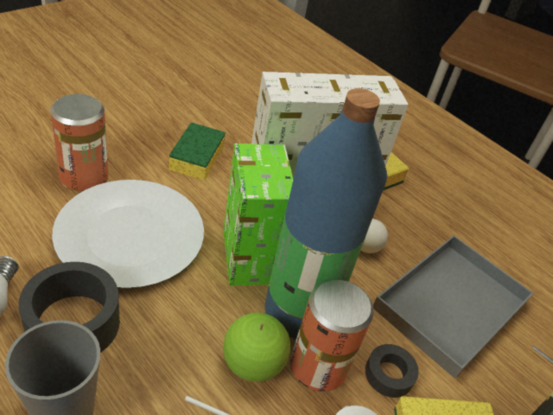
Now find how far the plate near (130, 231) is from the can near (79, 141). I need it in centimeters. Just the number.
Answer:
13.1
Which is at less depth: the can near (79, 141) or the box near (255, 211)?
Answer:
box
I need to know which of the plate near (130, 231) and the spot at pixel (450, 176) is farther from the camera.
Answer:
spot at pixel (450, 176)
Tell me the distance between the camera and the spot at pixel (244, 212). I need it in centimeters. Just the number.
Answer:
64.9
